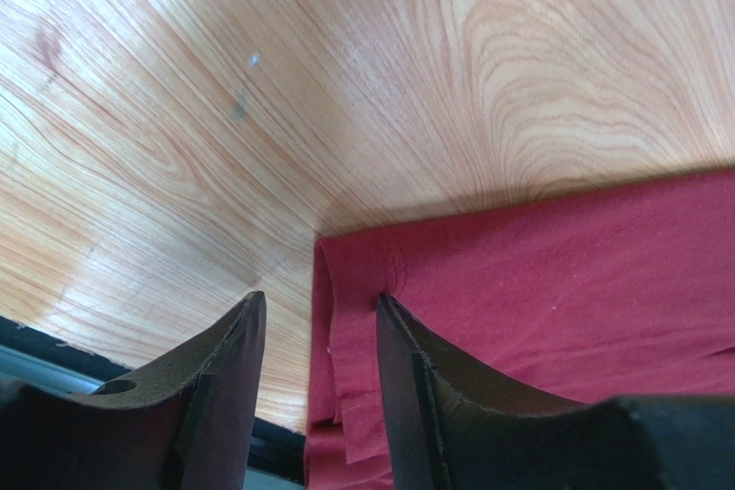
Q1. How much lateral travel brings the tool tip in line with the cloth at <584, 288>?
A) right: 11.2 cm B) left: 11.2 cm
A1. A

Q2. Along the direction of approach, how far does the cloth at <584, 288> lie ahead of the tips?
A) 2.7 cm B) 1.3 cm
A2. A

